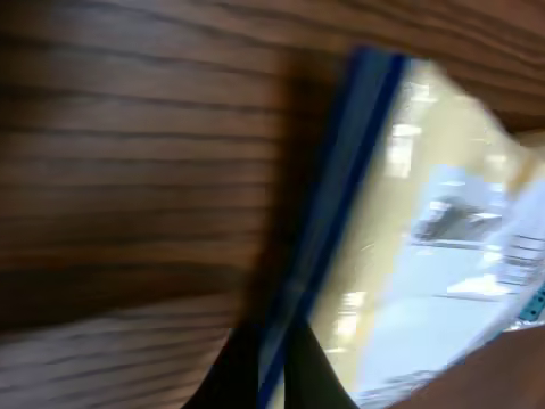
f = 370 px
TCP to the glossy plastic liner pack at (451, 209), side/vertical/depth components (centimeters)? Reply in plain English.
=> 5.9 cm to the right, 2.0 cm up and 3.4 cm forward in the gripper frame.
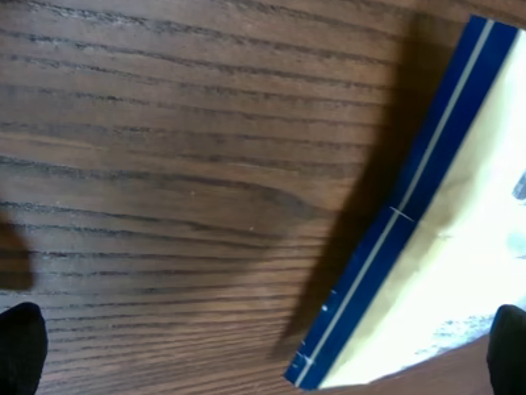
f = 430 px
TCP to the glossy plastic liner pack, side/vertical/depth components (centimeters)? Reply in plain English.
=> 7.8 cm to the right, 1.6 cm up and 4.5 cm forward in the gripper frame.
